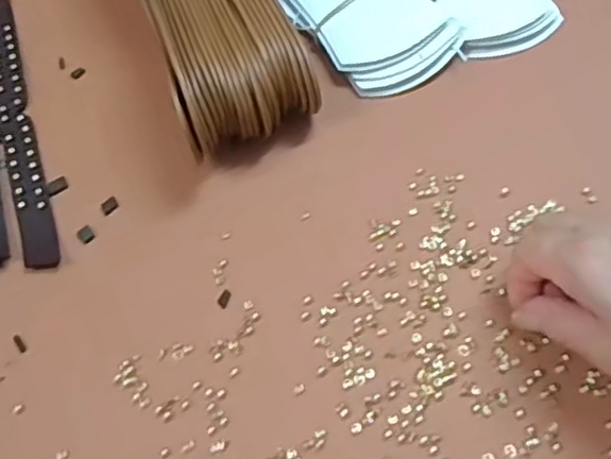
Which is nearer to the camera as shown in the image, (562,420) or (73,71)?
(562,420)

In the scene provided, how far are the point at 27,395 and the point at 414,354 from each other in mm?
188

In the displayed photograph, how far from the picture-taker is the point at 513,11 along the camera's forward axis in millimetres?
431

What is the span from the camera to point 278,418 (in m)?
0.329

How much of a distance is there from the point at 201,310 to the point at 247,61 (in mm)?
137

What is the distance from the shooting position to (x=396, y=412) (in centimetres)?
32.8

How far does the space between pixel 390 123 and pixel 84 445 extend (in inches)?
9.42

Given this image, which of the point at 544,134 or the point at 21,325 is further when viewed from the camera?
the point at 544,134

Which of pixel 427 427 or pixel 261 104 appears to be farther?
pixel 261 104

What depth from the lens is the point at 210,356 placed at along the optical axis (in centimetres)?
34.5

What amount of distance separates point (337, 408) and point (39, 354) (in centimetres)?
15.1

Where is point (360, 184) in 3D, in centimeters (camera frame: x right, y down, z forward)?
(3.2, -2.8, 39.1)

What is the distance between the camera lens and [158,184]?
0.392 meters

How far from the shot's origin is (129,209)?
15.18 inches

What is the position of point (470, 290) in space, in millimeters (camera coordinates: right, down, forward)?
(86, 30, 356)

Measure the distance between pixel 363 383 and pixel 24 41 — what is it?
0.313 metres

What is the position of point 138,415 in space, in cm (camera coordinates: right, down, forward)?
(-7.8, 8.6, 33.0)

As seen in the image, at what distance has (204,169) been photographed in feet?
1.292

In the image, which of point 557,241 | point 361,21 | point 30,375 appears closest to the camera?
point 557,241

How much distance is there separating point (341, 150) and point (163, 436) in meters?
0.183

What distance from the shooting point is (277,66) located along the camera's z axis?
371mm

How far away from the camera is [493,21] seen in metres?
0.426

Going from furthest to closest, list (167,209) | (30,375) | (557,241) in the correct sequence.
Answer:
1. (167,209)
2. (30,375)
3. (557,241)
